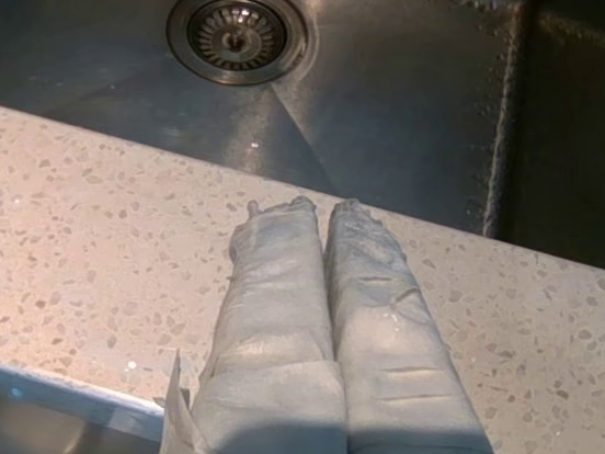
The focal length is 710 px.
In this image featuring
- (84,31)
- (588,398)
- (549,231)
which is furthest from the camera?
(84,31)

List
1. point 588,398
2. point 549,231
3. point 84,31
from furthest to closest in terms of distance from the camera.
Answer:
1. point 84,31
2. point 549,231
3. point 588,398

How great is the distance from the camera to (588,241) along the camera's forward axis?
387 mm

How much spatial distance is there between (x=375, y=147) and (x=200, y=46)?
17.1 cm

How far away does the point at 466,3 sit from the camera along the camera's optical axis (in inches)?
25.70

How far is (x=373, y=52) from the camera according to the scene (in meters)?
0.613

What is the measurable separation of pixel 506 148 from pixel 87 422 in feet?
1.380

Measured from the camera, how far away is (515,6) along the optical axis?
0.653 m

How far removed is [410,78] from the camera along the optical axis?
0.603 metres

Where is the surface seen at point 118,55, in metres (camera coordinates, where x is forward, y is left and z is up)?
(0.580, 0.152, 0.141)

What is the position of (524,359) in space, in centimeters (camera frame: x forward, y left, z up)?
(24.9, -7.7, -4.6)

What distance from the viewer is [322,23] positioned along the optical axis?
2.049ft

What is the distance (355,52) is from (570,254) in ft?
0.928

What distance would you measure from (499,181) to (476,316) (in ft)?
1.061

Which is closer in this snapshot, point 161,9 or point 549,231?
point 549,231

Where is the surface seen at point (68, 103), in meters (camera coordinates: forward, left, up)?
(0.553, 0.187, 0.097)

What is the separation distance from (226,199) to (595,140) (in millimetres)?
250

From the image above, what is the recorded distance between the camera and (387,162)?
0.563m

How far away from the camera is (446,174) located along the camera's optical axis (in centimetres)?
56.3

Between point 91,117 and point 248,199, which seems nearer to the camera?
point 248,199

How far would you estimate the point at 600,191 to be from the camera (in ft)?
1.287

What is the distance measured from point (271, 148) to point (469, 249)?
0.305 m

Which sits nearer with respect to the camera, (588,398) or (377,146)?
(588,398)
